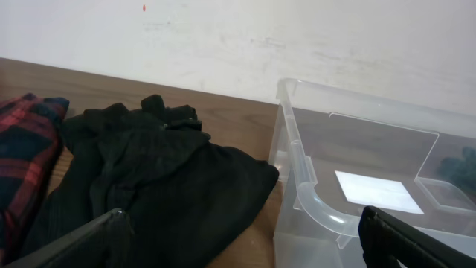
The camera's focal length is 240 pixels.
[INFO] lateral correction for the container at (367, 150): Right
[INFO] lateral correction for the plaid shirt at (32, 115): Left
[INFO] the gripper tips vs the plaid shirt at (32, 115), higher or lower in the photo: Lower
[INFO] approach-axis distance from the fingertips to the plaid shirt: 0.228 m
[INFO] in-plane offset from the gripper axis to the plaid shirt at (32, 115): Left 0.278 m and down 0.046 m
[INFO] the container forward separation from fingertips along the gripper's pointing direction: 0.300 m
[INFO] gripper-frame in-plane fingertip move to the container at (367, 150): Right 0.227 m and down 0.139 m
